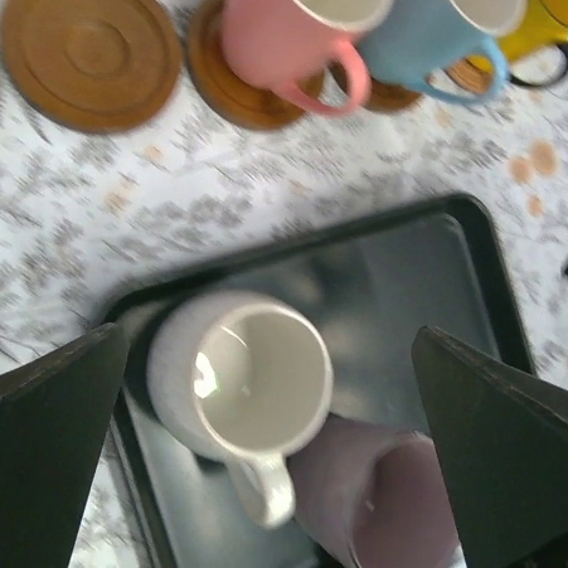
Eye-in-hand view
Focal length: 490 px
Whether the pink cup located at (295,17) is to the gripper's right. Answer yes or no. Yes
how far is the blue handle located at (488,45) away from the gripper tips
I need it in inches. ~11.1 inches
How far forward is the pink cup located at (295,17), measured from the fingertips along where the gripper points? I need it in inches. ~7.4 inches
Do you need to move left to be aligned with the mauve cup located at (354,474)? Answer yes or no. No
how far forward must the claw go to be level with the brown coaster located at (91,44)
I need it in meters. ~0.227 meters
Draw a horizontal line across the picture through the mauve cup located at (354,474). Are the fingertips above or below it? Above
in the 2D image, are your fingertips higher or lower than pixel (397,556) Higher
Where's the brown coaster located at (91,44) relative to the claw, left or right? Left
